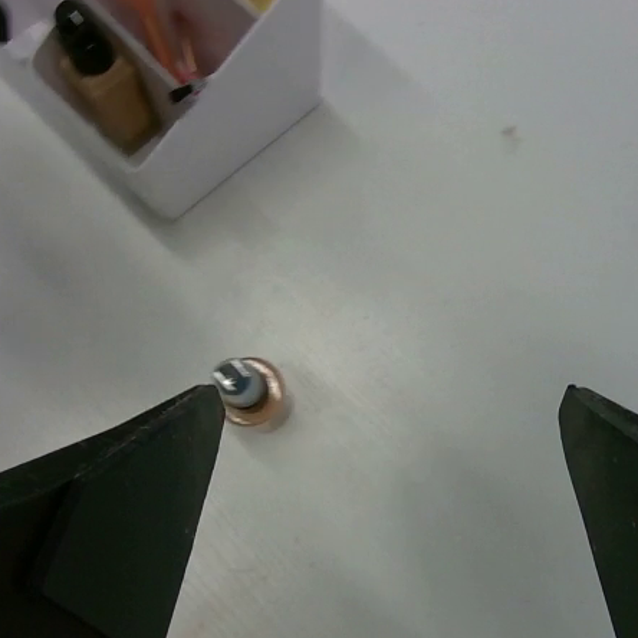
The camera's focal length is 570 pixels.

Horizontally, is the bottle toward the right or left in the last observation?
Left
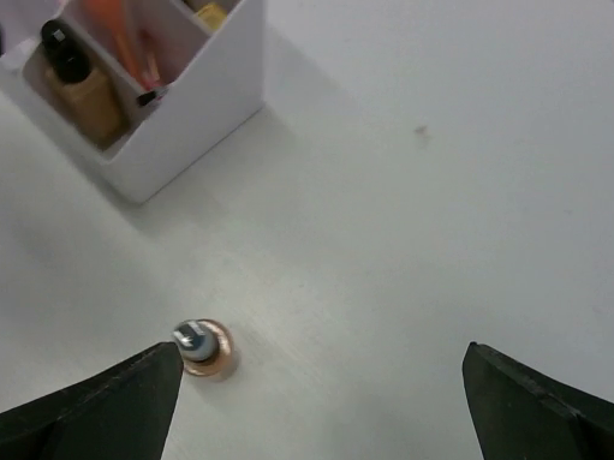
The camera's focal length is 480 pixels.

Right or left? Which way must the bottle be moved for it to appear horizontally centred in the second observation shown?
Right
